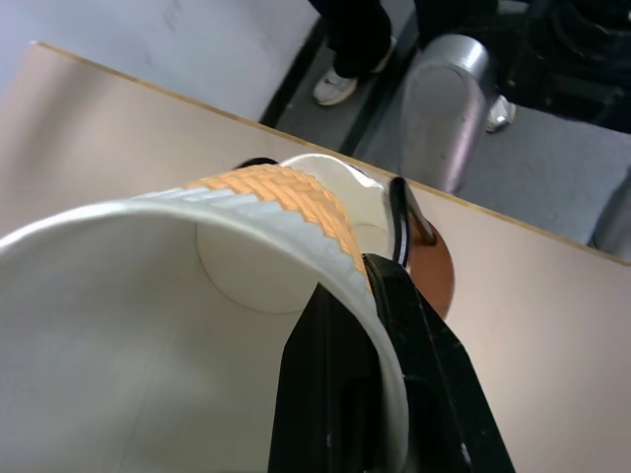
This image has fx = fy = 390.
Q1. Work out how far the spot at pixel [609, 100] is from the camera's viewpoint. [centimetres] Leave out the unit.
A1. 31.3

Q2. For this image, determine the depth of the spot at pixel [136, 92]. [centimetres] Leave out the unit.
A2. 39.1

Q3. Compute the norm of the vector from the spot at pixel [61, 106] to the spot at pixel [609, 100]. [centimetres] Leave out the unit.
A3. 54.3

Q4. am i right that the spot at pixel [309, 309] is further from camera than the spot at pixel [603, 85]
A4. no

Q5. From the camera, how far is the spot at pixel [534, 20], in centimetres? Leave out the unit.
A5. 30.0

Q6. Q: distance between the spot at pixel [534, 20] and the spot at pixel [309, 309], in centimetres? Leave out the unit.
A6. 34.2

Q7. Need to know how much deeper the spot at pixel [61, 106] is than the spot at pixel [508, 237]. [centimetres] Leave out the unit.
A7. 19.3

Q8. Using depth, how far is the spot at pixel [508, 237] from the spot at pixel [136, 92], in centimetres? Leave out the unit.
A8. 37.0

